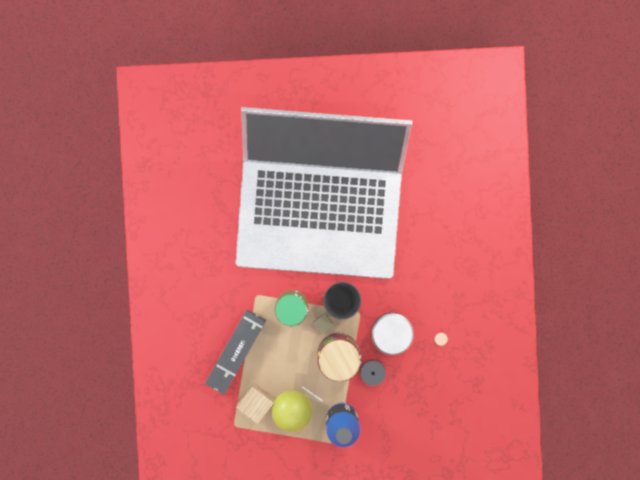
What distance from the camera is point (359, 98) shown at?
2533mm

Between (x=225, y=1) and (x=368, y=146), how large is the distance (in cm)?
94.5

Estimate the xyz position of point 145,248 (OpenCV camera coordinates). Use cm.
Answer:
(-35.9, 1.7, 254.3)

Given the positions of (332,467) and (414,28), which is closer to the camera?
(332,467)

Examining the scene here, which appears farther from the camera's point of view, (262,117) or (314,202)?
(314,202)

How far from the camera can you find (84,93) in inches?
126.37

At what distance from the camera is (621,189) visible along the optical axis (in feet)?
10.565

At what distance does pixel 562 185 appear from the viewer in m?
3.220

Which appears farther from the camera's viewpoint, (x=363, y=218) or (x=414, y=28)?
(x=414, y=28)

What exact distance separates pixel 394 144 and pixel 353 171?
140mm

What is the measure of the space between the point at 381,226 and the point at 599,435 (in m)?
1.081

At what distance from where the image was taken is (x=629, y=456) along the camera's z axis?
3245 mm

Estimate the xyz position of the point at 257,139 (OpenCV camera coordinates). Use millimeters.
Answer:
(-123, -198, 2439)

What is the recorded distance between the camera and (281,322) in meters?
2.441

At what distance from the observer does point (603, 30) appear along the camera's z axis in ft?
10.517

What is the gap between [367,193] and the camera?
252.8cm

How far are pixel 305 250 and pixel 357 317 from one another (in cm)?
17.5
